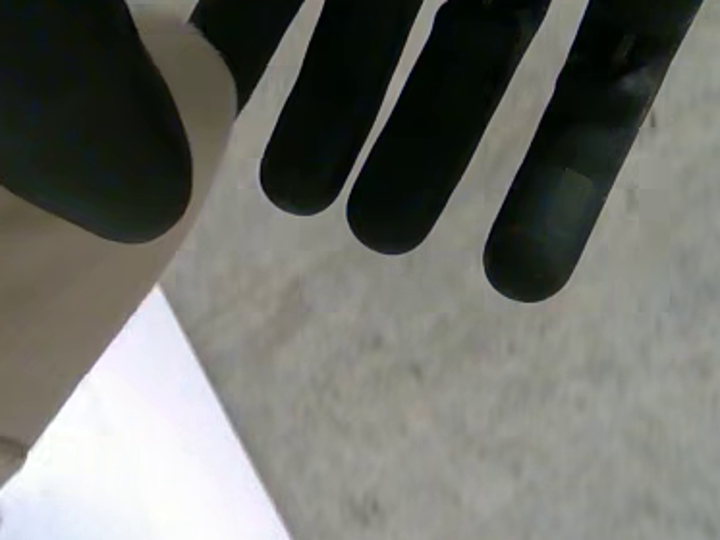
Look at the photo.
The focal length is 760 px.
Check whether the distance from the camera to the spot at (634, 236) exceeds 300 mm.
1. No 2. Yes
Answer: 2
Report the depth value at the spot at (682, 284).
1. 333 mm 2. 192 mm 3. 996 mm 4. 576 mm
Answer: 4
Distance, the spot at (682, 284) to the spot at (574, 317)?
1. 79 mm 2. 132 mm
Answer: 1
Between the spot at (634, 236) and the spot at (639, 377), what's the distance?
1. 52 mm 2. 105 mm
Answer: 2
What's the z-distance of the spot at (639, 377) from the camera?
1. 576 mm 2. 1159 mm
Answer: 1
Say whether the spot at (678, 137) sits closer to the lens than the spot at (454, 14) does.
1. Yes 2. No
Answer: 2
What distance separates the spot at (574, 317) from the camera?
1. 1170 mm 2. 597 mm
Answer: 2
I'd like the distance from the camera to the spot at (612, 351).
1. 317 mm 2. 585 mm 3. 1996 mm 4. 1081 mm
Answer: 2
